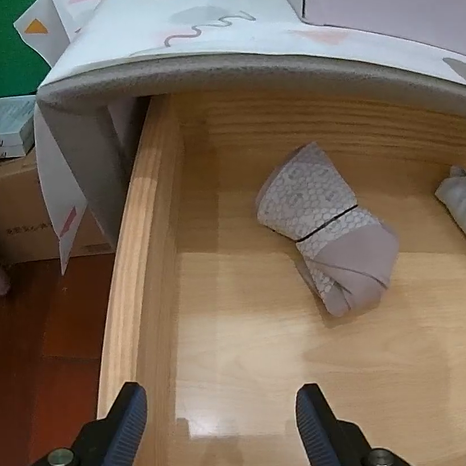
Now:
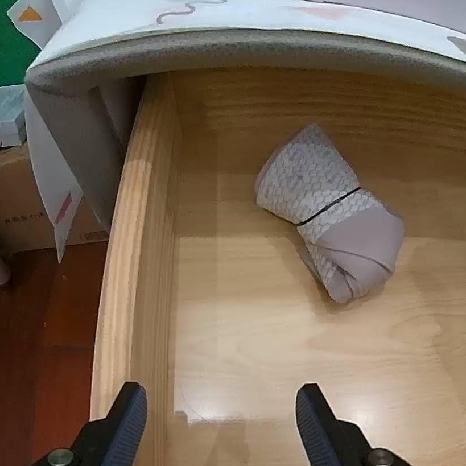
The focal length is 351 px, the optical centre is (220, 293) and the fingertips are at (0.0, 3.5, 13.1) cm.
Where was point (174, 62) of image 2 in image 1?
[180, 85]
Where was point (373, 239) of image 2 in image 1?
[369, 255]
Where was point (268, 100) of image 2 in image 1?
[268, 118]
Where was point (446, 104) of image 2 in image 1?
[441, 122]
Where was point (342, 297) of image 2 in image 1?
[339, 311]
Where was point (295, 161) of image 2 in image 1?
[294, 179]
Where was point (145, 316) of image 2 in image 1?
[149, 330]
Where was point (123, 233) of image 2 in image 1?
[129, 247]
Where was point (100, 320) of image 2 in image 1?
[107, 331]
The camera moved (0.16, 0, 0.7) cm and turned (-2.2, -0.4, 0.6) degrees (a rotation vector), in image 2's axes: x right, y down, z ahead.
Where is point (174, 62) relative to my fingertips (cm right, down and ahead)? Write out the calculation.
Same point in image 1: (180, 85)
Lens distortion: too large to triangulate
Estimated depth ≈ 11.1 cm
Right of the camera ≈ -1.7 cm
Down from the camera ≈ -8.7 cm
Offset = (right, down, depth) - fingertips = (-1.7, -8.7, 11.1) - (0.0, 3.5, 13.1) = (-1.7, -12.2, -2.0) cm
Would the fingertips close on that exact spot? no
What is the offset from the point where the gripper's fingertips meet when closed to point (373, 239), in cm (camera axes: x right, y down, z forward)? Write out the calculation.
Same point in image 1: (369, 255)
Lens distortion: too large to triangulate
Estimated depth ≈ 17.5 cm
Right of the camera ≈ 8.3 cm
Down from the camera ≈ -2.9 cm
Offset = (right, down, depth) - fingertips = (8.3, -2.9, 17.5) - (0.0, 3.5, 13.1) = (8.3, -6.4, 4.4) cm
Would the fingertips close on that exact spot? no
